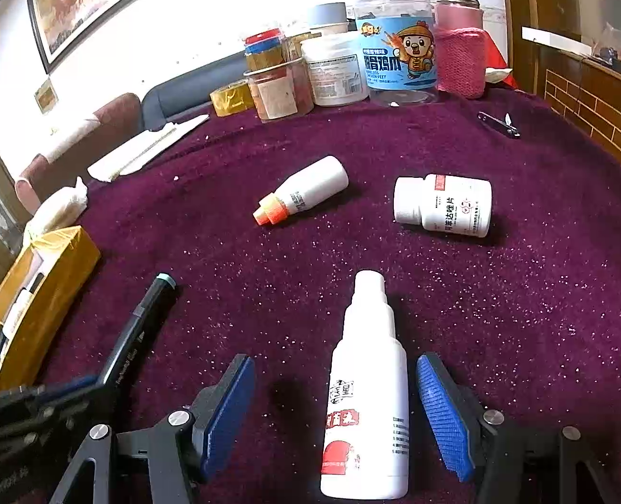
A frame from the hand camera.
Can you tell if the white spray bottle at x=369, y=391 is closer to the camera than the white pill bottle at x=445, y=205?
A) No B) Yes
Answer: B
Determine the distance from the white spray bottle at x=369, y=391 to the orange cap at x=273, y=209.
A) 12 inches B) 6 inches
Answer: B
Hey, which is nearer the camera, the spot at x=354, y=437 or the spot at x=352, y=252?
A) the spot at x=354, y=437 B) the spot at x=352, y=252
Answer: A
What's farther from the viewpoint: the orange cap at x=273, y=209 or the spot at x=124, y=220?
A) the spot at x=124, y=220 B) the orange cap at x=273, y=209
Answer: A
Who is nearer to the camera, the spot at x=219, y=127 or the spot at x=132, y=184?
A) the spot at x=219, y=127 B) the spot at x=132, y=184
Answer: B
